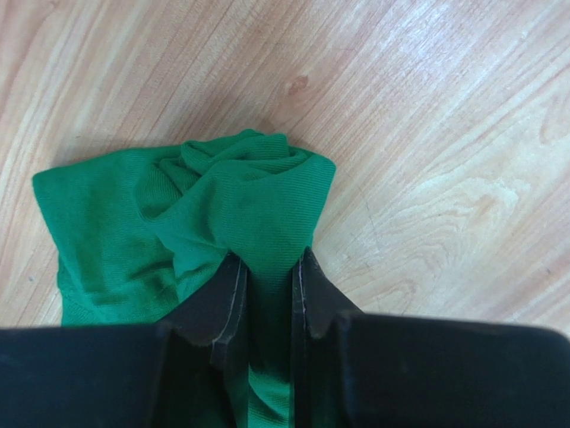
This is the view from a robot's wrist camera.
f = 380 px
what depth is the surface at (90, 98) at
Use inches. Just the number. 5.9
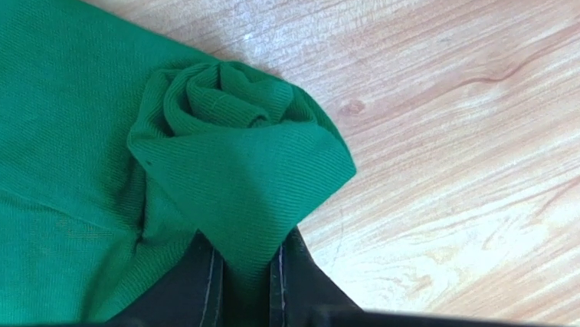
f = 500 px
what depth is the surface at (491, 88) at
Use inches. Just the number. 7.6
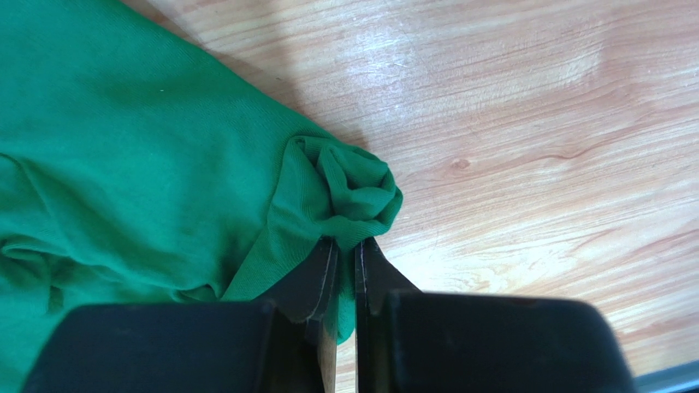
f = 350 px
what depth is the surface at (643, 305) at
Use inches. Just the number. 10.1
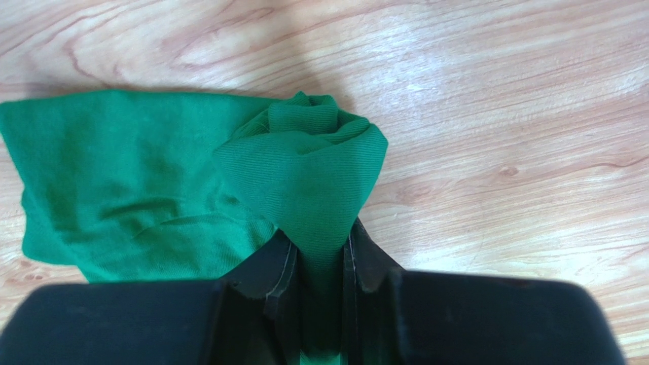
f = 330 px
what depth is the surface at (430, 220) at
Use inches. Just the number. 7.2
